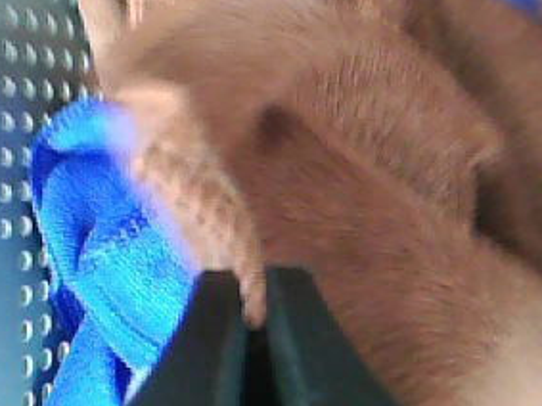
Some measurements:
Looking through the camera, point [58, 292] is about 0.288 metres away.
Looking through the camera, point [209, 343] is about 0.097 metres away.
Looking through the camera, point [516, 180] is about 0.226 metres away.
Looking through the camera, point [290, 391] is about 0.090 metres away.
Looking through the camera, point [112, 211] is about 0.269 metres away.
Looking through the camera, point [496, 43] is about 0.237 metres away.
